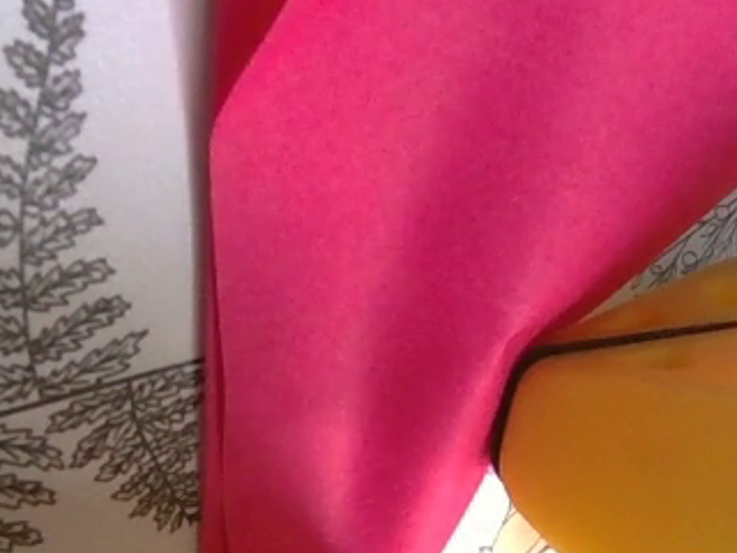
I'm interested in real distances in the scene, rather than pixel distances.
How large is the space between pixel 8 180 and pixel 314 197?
0.079 feet

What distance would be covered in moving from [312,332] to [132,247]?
19 millimetres

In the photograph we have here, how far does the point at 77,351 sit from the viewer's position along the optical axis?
0.203ft

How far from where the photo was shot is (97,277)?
61 millimetres

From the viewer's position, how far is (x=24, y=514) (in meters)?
0.063

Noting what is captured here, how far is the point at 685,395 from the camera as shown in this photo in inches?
3.03

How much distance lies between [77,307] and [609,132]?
5.3 cm

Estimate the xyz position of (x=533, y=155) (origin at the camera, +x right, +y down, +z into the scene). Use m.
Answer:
(0.015, -0.011, 0.082)

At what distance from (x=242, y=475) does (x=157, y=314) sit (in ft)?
0.061

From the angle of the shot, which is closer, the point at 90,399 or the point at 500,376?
the point at 90,399

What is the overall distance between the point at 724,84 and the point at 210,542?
68 millimetres

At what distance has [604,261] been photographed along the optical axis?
0.095 metres

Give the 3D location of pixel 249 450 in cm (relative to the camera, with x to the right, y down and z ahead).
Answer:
(-1.0, 1.5, 7.6)

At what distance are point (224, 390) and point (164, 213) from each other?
0.017 m

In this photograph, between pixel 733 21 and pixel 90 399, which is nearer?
pixel 90 399

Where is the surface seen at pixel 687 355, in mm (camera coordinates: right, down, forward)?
(30, 7, 85)

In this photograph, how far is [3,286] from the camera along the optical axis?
57mm

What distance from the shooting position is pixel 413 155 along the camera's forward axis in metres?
0.075

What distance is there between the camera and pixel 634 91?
0.285ft

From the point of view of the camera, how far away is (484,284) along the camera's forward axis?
85 millimetres
